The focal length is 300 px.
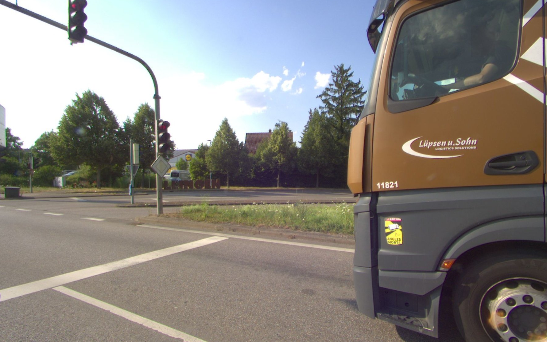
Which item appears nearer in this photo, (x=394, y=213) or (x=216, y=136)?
(x=394, y=213)

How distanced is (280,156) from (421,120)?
37215mm

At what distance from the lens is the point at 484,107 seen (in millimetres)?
2311

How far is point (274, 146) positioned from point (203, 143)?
11.7 metres

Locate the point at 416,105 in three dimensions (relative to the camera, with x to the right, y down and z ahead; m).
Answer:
(1.17, -0.52, 2.52)

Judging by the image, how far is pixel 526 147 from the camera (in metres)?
2.18

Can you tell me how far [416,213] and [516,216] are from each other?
65 cm

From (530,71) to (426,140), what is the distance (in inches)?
30.7

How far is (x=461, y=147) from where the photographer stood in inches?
94.5

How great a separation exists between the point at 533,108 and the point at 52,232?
400 inches

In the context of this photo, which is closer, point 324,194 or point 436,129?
point 436,129

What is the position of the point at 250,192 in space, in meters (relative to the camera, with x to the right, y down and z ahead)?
(-2.59, 2.27, 32.58)

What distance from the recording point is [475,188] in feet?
7.66

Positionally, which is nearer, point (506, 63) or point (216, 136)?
point (506, 63)

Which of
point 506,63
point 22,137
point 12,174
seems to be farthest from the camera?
point 22,137

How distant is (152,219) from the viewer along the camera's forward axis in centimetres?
1000

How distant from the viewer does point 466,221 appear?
2310 mm

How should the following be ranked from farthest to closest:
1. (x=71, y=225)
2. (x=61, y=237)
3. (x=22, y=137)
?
(x=22, y=137), (x=71, y=225), (x=61, y=237)

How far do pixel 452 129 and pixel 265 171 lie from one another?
39.7m

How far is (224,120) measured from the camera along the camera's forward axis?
37069mm

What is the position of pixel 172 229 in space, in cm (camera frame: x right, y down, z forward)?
(-295, 164, 869)

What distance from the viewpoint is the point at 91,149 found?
97.2 ft

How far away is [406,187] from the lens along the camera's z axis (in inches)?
102
